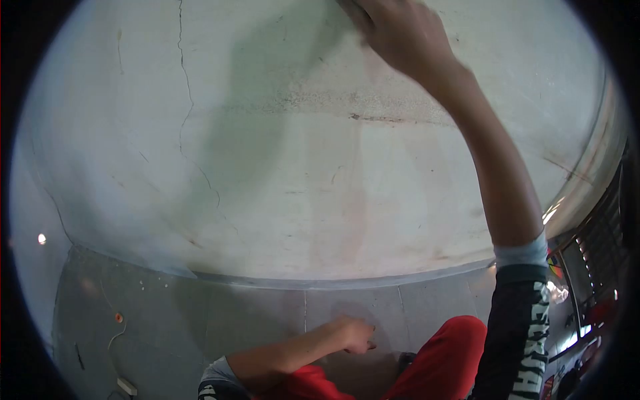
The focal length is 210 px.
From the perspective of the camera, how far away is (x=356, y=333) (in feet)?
1.005

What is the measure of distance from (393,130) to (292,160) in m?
0.175

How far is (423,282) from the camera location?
2.612 feet

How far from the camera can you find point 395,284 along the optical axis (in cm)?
79.3

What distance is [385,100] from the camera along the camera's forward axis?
0.263 m

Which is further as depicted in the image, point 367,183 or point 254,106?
point 367,183

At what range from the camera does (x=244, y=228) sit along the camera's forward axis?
474 millimetres

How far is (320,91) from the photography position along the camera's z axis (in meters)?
0.254

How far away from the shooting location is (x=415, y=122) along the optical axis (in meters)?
0.285

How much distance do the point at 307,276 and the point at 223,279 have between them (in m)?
0.368

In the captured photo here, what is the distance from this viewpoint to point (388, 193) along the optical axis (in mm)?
407

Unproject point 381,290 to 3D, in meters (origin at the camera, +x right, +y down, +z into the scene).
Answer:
(0.247, 0.371, 0.786)

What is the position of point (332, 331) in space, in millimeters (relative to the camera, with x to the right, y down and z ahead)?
(15, 216, 292)

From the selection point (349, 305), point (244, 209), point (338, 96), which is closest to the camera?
point (338, 96)

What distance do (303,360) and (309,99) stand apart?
40.3cm

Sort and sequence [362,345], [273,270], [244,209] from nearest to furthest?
1. [362,345]
2. [244,209]
3. [273,270]

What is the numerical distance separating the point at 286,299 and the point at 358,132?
691 mm

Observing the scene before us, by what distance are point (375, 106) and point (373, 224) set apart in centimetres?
28.7

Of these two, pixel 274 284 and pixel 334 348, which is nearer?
pixel 334 348

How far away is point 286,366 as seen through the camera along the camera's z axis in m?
0.252

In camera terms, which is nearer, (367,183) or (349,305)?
(367,183)

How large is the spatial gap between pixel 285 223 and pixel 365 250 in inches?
9.74

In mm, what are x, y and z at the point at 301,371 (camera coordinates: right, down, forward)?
(-45, 356, 319)
